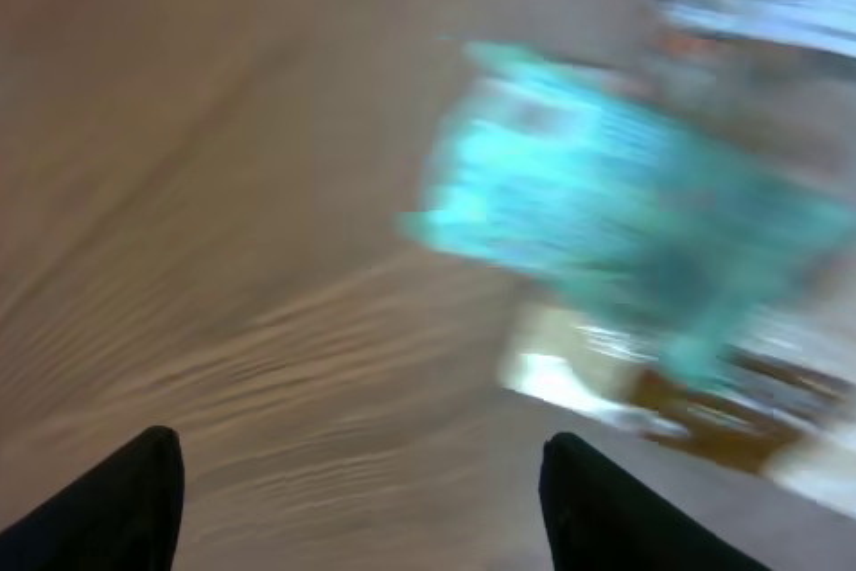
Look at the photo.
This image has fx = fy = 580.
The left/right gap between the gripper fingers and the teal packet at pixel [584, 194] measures 0.088 m right.
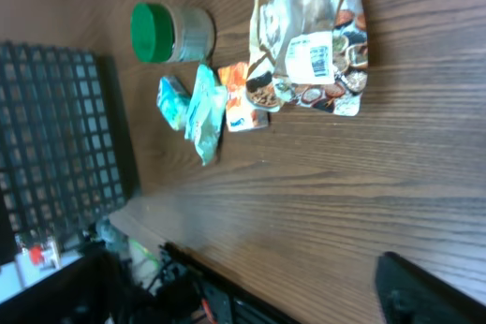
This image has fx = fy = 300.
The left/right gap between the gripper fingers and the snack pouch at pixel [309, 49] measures 0.047 m right.
